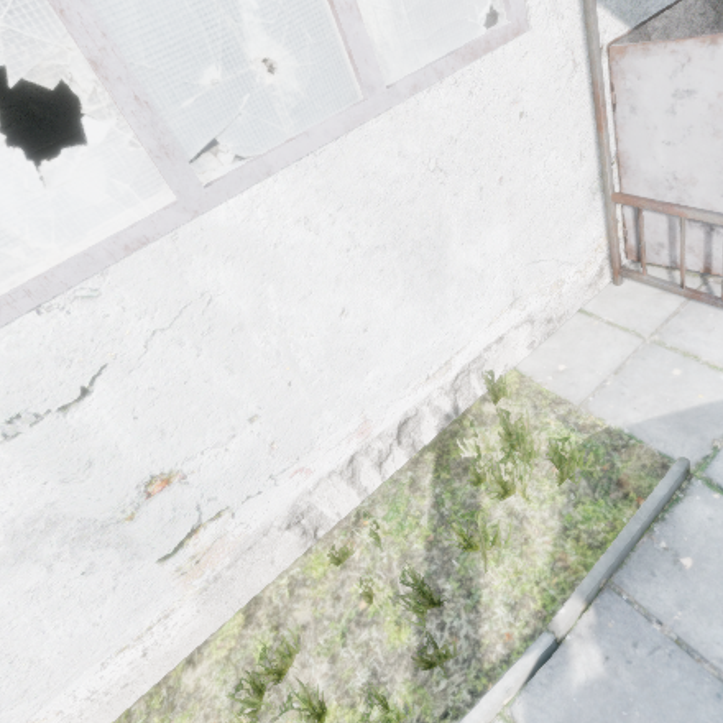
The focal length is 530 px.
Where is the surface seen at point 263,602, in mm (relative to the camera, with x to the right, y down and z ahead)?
(-702, 1785, 4300)

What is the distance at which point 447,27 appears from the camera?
10.9 m

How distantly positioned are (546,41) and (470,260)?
172cm

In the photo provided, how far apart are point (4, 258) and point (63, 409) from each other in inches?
262

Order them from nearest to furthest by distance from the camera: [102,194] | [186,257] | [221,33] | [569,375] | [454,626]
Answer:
1. [186,257]
2. [454,626]
3. [569,375]
4. [221,33]
5. [102,194]

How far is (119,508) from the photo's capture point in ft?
11.3

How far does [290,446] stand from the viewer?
393cm

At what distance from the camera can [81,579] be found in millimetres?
3527

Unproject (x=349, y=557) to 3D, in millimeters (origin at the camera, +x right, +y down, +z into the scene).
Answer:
(-65, 1481, 4256)

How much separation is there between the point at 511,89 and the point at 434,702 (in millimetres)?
4086

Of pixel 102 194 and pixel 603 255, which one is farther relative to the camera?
pixel 102 194

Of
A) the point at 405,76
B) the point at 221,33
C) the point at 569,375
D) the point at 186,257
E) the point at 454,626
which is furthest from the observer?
the point at 221,33

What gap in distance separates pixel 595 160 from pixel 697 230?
117 centimetres

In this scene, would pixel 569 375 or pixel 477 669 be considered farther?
pixel 569 375

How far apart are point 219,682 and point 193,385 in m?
2.16

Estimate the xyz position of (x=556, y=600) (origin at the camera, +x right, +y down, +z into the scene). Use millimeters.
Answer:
(1265, 1518, 3423)

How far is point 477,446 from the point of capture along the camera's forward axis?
4311 millimetres

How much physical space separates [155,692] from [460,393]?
3.11 m

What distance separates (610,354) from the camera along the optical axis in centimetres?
459

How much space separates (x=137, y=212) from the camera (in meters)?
12.7

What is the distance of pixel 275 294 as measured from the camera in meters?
3.35

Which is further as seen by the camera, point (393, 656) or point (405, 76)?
point (393, 656)

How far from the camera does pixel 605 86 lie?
4.05 metres
